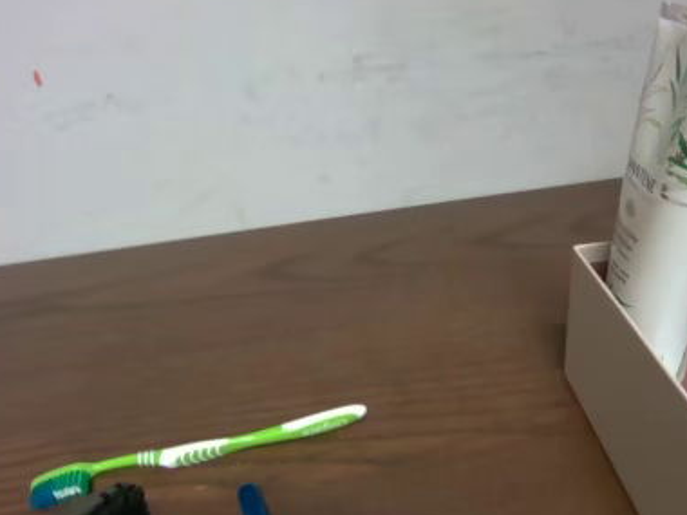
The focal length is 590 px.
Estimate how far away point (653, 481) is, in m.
0.26
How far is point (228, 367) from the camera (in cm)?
40.9
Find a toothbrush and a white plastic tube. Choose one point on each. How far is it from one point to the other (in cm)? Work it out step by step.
Toothbrush: pixel (62, 483), depth ≈ 31.5 cm
White plastic tube: pixel (666, 221), depth ≈ 25.8 cm
Offset across the image ≈ 32.9 cm
Depth offset = 31.5 − 25.8 = 5.7 cm
Total distance = √(offset across the image² + depth offset²) = √(32.9² + 5.7²) = 33.4 cm
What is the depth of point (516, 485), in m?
0.30
